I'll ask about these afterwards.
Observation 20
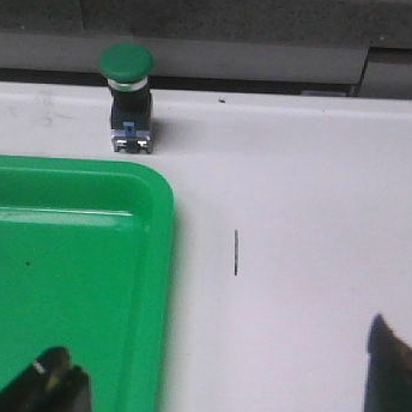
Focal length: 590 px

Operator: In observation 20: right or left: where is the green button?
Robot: Left.
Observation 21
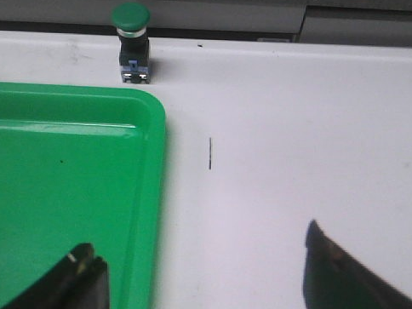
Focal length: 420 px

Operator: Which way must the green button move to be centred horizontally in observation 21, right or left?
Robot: Right.
